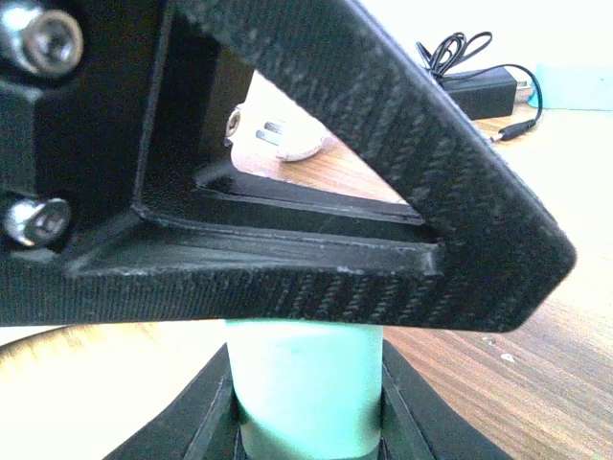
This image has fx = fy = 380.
1. In Hebrew reading order, which of the black adapter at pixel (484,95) or the pale green block at pixel (307,378) would be read first?
the black adapter
2. Which side of the gripper, from the camera's view, would an incorrect description put the black adapter on, right or left?
left
3. If a sensor reports each object's distance from the lens in meters, which reading would be lower, the black adapter or the pale green block at pixel (307,378)?
the pale green block
